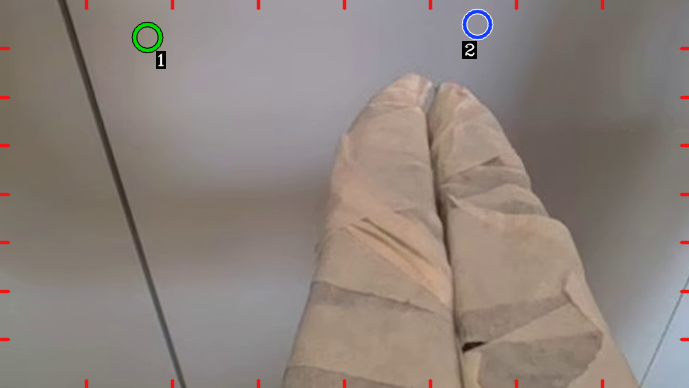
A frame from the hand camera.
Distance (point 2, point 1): 19.0 centimeters.
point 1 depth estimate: 44.9 centimeters.
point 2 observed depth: 48.2 centimeters.
